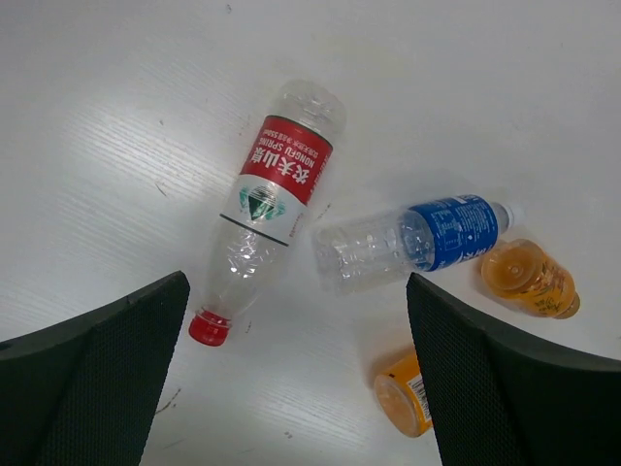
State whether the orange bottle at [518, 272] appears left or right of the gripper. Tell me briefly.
From what I can see, right.
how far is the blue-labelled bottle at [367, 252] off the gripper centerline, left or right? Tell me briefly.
0.061 meters right, roughly.
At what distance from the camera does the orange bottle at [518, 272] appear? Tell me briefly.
0.364 meters from the camera.
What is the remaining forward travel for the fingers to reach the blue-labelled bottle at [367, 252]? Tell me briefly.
0.147 meters in the pointing direction.
